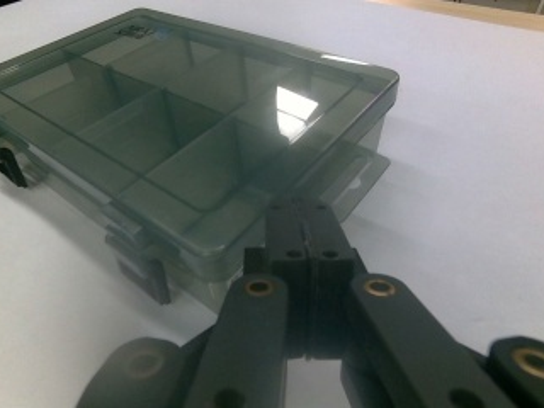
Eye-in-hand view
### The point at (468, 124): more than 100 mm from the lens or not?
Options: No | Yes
Yes

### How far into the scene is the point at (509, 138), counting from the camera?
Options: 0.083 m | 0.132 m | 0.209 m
0.209 m

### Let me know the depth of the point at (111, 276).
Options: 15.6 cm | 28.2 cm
15.6 cm

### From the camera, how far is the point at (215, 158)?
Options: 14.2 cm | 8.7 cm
14.2 cm

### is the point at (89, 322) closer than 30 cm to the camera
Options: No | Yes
Yes

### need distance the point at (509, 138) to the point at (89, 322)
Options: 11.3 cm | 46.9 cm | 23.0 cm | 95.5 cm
23.0 cm

